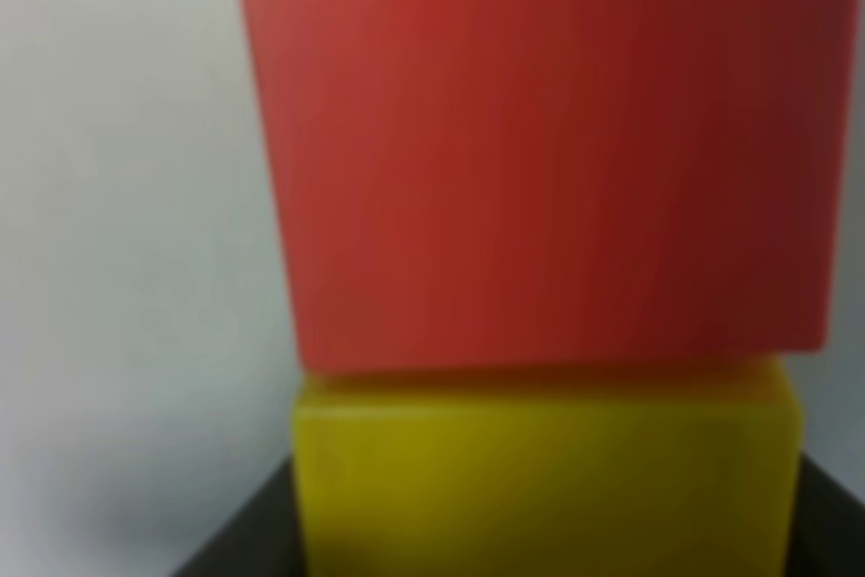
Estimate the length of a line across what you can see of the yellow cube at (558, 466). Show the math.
Real size ≈ 4.5 cm
Opposite edges: (295, 466), (798, 466)
Apparent size = 798 - 295 = 503 px
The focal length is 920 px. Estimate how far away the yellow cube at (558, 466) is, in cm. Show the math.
Depth = focal length * real size / apparent size = 920 * 4.5 / 503 = 8.2 cm
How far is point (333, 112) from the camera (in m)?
0.073
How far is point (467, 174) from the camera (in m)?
0.074
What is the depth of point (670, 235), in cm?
7.5
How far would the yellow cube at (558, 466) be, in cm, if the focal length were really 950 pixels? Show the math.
Depth = focal length * real size / apparent size = 950 * 4.5 / 503 = 8.5 cm
